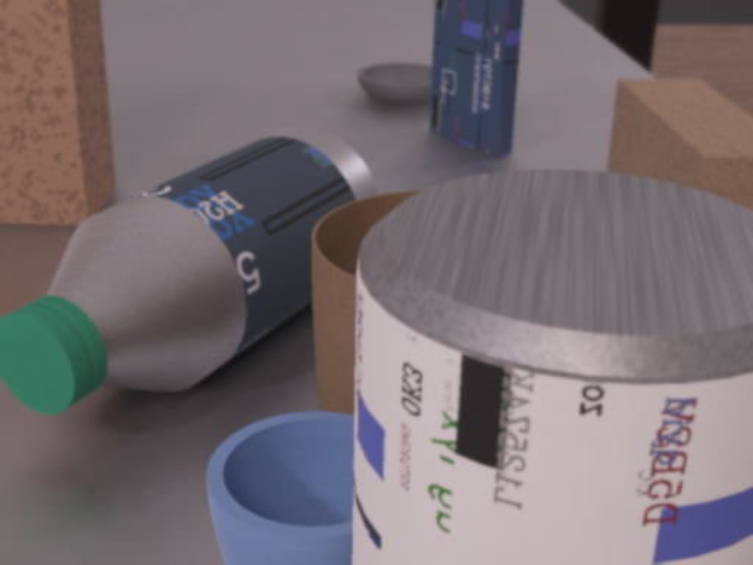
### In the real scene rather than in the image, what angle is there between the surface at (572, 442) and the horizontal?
90°.

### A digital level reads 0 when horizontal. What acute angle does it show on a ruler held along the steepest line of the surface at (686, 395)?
90°.

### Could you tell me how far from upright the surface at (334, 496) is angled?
13°.

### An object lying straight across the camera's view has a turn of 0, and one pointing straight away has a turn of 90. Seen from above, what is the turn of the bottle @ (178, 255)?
61°.

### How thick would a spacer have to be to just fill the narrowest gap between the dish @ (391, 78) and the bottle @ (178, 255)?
228 mm.

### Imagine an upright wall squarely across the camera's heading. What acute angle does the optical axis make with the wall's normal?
25°.

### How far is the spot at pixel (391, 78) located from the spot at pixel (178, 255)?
388 mm.

